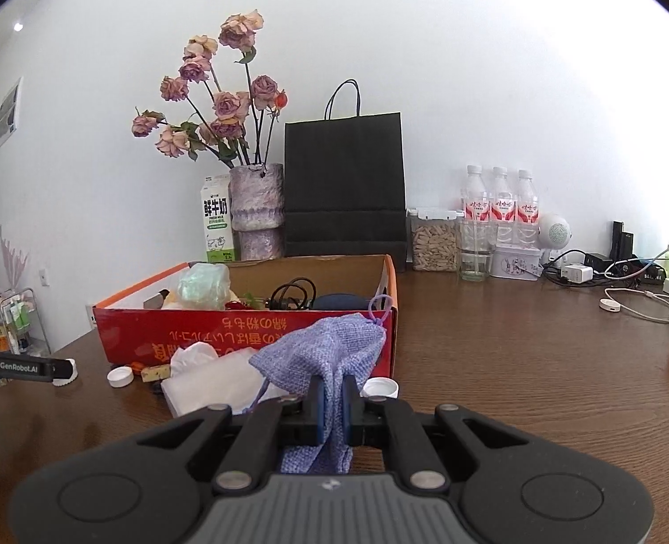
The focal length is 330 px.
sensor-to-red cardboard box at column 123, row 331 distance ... 30 cm
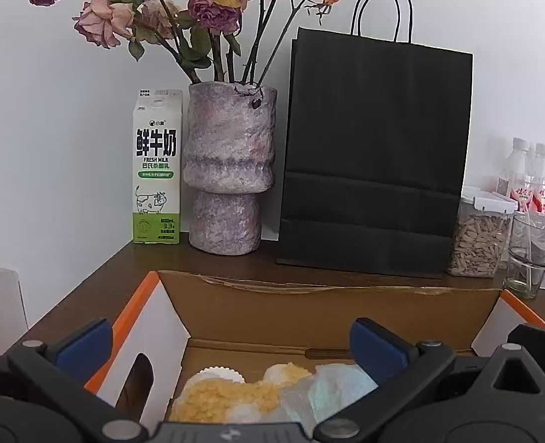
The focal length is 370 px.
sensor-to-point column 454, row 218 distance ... 49 cm
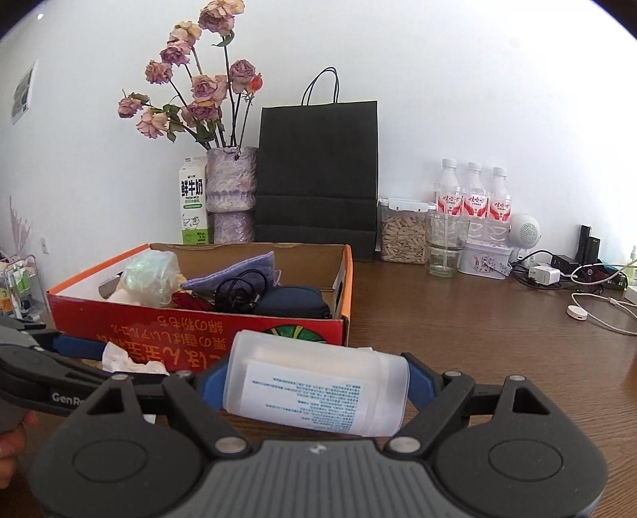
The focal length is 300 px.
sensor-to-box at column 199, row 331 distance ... 21 cm
